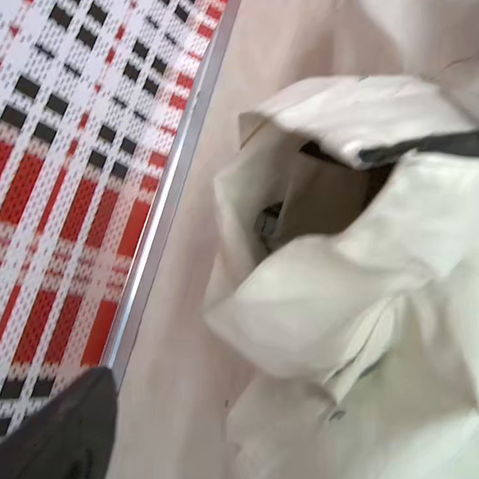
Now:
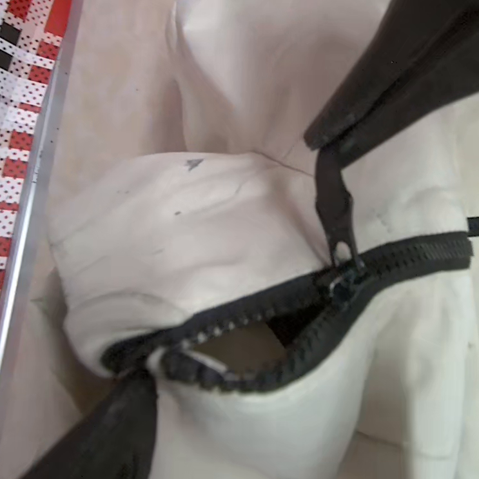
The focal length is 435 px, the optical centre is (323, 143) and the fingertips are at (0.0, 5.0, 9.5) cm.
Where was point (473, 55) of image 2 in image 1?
out of view
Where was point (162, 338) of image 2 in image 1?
[382, 151]
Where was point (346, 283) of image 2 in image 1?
out of view
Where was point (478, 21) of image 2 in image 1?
out of view
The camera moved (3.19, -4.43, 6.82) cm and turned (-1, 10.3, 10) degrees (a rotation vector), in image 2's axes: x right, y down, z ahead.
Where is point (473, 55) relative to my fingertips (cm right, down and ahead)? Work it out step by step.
In image 1: out of view, so can't triangulate
Depth ≈ 9.4 cm
Right of the camera = (x - centre x) · depth / focal length = (473 - 323) · 9.4 / 435 = 3.2 cm
Down from the camera = (y - centre y) · depth / focal length = (55 - 143) · 9.4 / 435 = -1.9 cm
Offset = (right, down, depth) - fingertips = (3.2, -1.9, 9.4) - (0.0, 5.0, 9.5) = (3.2, -6.9, -0.1) cm
Is that point where the fingertips would close? no
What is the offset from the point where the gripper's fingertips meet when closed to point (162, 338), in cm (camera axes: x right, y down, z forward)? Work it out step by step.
In image 1: (382, 151)
Lens distortion: small
Corrected for the turn = (382, 151) rotated by (1, -10.3, -10) degrees = (304, 140)
Shift in y = 140 - 338 = -198 px
Pixels from centre = 140 - 143 = -3 px
Depth = (focal length · move down - pixels from centre · move ahead) / shift = (435 · (-4.43) - (-3) · 6.82) / (-198) = (-1927.05 - (-20.46)) / (-198) = -1906.59 / (-198) = 9.6 cm
Right of the camera ≈ -3.6 cm
Down from the camera ≈ 4.1 cm
Offset = (right, down, depth) - fingertips = (-3.6, 4.1, 9.6) - (0.0, 5.0, 9.5) = (-3.6, -0.9, 0.1) cm
Is that point where the fingertips would close? maybe
